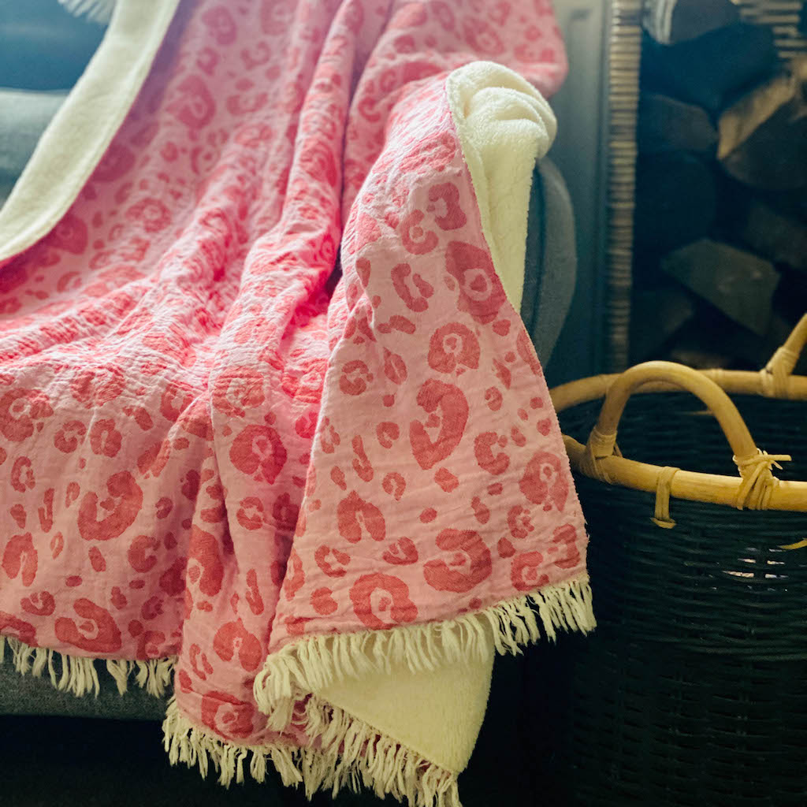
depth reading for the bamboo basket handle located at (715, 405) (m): 1.137
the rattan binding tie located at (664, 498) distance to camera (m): 1.122
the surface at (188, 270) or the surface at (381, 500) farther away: surface at (188, 270)
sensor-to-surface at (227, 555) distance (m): 1.147
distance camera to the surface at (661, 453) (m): 1.489
